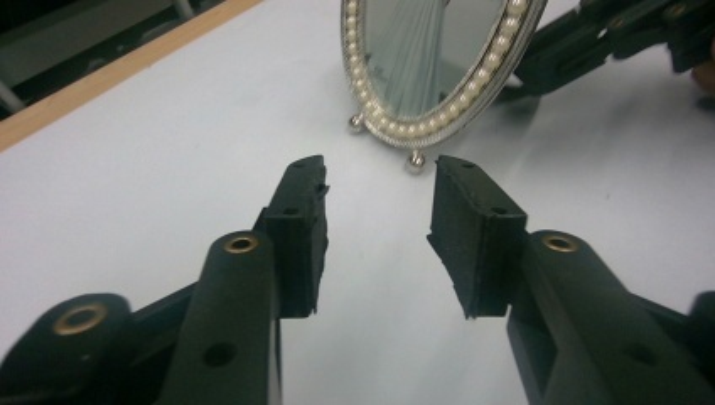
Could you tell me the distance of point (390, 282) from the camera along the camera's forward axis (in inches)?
7.12

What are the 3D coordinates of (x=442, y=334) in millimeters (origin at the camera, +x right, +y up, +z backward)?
(38, -59, -162)

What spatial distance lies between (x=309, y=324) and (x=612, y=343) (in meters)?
0.137

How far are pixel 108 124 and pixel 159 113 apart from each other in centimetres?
4.2

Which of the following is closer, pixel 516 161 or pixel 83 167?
pixel 516 161

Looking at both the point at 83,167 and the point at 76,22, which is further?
the point at 76,22

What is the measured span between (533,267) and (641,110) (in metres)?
0.241

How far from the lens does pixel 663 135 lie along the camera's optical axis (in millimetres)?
226

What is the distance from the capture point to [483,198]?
0.086 metres

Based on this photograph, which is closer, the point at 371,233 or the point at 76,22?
the point at 371,233

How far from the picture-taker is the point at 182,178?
0.247m

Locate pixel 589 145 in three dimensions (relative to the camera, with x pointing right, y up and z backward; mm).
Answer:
(144, 35, -227)

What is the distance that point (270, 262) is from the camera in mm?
72

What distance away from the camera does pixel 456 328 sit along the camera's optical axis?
16.3cm

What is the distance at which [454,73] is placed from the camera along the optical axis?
19.0 centimetres

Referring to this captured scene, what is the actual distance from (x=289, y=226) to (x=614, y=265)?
0.555 ft

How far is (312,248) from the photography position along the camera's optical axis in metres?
0.084
